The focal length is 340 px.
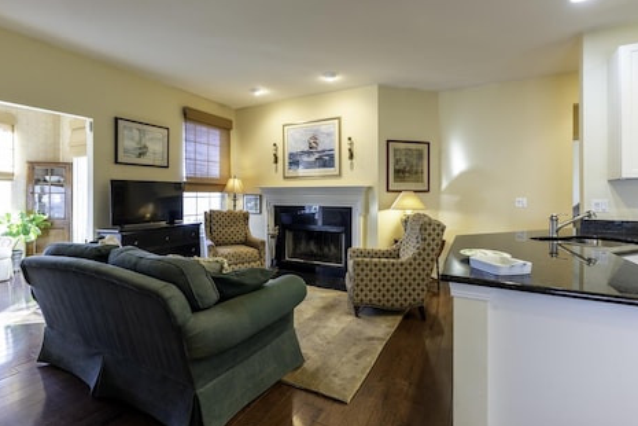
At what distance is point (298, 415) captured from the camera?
198 cm

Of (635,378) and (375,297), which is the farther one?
(375,297)

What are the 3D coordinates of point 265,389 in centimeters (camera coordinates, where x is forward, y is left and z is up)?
(216, 34, -110)

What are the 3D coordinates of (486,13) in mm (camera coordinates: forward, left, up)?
(2803, -1371, 1653)

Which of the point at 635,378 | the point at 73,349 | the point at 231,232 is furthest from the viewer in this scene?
the point at 231,232

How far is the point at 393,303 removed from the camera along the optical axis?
11.3 feet

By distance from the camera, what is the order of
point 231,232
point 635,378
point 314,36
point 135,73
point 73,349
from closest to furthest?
point 635,378 → point 73,349 → point 314,36 → point 135,73 → point 231,232

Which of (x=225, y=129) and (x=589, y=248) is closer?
(x=589, y=248)

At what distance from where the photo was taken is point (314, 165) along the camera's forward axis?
5166mm

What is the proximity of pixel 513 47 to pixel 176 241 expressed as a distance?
446 cm

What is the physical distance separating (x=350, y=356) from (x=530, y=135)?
149 inches

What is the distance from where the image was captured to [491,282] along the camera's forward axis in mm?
1293

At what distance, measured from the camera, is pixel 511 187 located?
4.69m

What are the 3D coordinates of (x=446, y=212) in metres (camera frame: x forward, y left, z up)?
(5.13, -1.87, 0.02)

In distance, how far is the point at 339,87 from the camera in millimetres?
4800

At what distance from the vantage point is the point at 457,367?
1.37m

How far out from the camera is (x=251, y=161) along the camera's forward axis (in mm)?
5677

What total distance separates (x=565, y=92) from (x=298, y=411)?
4.74 m

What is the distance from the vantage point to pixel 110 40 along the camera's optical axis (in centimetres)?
316

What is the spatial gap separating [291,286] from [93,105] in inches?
128

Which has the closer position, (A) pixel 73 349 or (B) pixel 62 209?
(A) pixel 73 349

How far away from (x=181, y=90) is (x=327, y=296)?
139 inches

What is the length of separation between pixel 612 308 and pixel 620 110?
2.46 m
